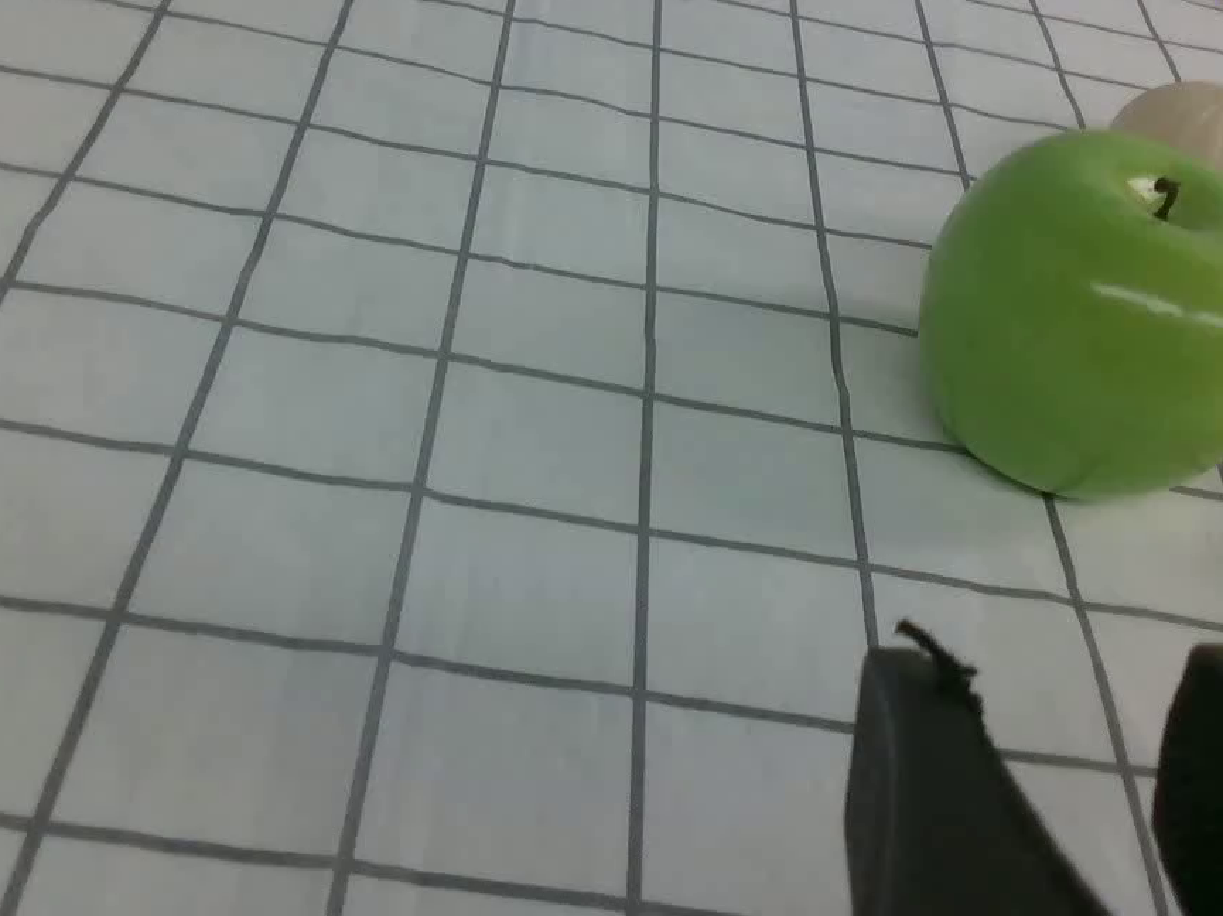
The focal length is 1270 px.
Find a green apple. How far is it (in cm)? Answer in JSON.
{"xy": [1114, 289], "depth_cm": 25.1}
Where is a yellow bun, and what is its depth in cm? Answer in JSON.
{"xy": [1202, 119], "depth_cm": 36.4}
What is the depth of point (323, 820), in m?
0.209
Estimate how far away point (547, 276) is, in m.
0.315
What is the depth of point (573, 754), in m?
0.226
